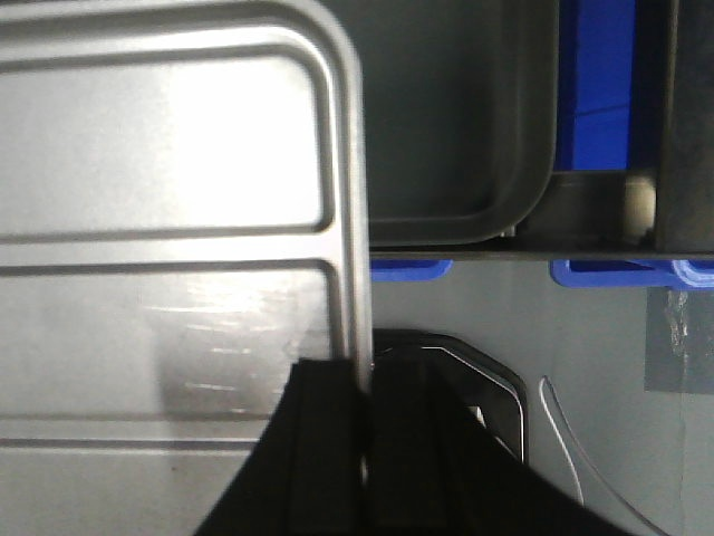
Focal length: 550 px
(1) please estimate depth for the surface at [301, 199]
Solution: around 4.5 in
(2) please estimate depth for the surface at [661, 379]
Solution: around 39.7 in
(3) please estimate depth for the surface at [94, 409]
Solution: around 5.3 in
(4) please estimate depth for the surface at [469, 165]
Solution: around 10.0 in
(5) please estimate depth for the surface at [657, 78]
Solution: around 8.6 in
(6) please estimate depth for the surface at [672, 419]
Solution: around 39.7 in
